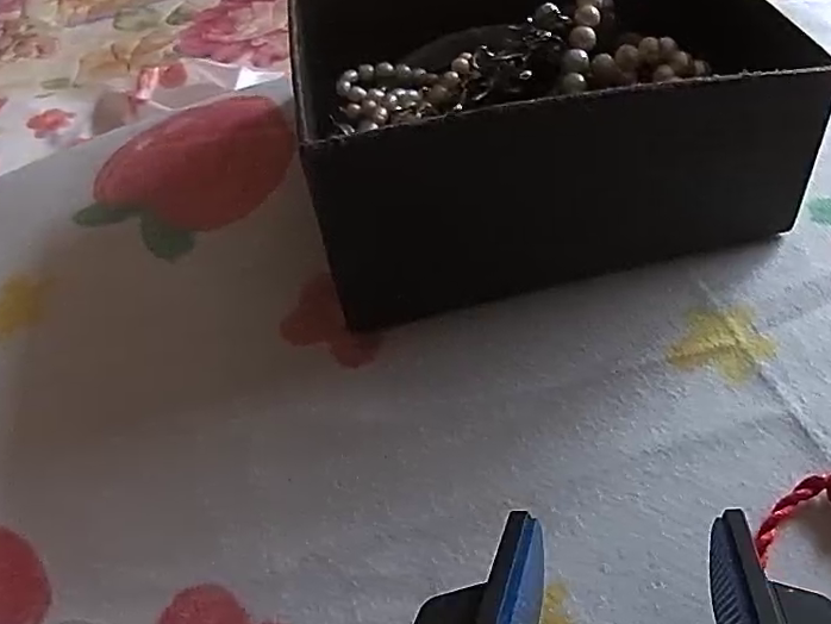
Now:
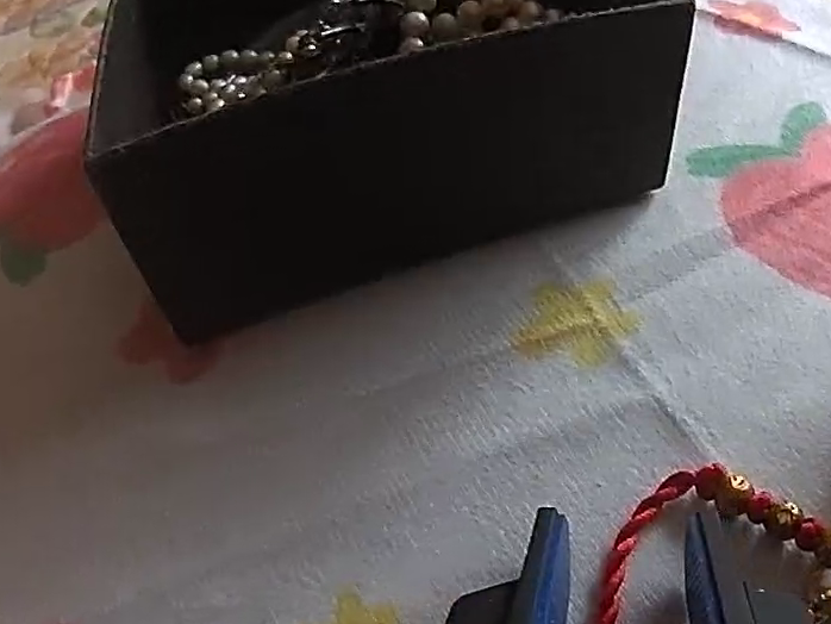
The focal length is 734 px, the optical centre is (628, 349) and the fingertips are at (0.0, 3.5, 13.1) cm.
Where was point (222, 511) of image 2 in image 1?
[394, 487]
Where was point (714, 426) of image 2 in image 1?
out of view
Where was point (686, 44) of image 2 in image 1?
[830, 107]
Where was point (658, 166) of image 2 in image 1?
[790, 212]
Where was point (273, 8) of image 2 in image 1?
[428, 29]
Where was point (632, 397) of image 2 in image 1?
[771, 410]
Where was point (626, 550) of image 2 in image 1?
[767, 540]
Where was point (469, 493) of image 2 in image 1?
[632, 484]
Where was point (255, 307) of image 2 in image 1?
[427, 304]
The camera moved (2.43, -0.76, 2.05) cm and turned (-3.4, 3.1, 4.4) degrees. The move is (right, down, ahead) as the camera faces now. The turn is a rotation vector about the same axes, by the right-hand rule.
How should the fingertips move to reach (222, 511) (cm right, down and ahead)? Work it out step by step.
In image 1: (394, 487)
Lens distortion: too large to triangulate
Depth ≈ 12.6 cm
Right of the camera ≈ -8.0 cm
Down from the camera ≈ 3.2 cm
Offset = (right, down, depth) - fingertips = (-8.0, 3.2, 12.6) - (0.0, 3.5, 13.1) = (-8.0, -0.3, -0.5) cm
Is that point where the fingertips would close? no
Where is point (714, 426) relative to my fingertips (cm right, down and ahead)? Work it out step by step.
In image 1: out of view, so can't triangulate
Depth ≈ 14.9 cm
Right of the camera = (x - centre x) * depth / focal length = (714 - 628) * 14.9 / 734 = 1.7 cm
Down from the camera = (y - centre y) * depth / focal length = (426 - 349) * 14.9 / 734 = 1.6 cm
Offset = (right, down, depth) - fingertips = (1.7, 1.6, 14.9) - (0.0, 3.5, 13.1) = (1.7, -1.9, 1.8) cm
Is that point where the fingertips would close? no
